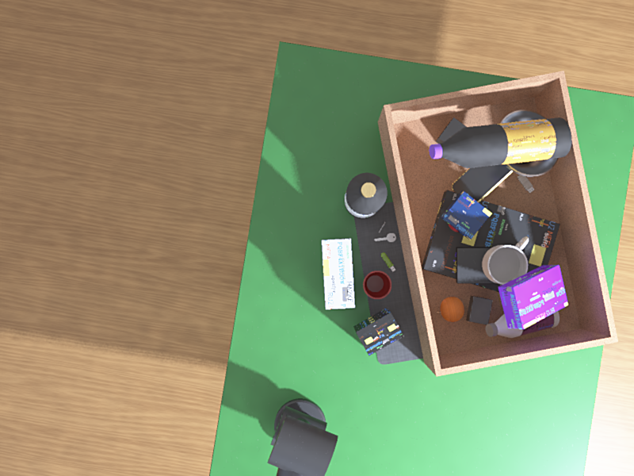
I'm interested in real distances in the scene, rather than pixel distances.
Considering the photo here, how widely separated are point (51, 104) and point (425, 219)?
1403 mm

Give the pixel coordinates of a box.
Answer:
[466, 215]

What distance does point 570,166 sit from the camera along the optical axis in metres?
1.828

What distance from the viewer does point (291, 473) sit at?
1482mm

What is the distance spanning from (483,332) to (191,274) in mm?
1079

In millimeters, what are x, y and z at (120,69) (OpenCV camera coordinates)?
(-648, -557, 2706)

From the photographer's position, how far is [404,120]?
197.5 centimetres

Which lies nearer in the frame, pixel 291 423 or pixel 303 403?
pixel 291 423

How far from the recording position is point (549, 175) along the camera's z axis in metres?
1.997

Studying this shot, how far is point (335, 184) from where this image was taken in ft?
6.584

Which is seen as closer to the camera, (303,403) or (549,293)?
(549,293)

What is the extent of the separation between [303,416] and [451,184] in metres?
0.660

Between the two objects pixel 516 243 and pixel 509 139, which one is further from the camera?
pixel 516 243

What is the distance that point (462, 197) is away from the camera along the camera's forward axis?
1.875 metres

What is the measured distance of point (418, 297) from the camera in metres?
1.826

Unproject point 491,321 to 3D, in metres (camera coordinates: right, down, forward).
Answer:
(0.425, 0.203, 1.990)

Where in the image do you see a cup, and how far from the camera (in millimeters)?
[377,285], 1993 millimeters

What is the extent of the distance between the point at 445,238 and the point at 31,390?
1530 mm

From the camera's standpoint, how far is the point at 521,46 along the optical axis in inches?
105.92
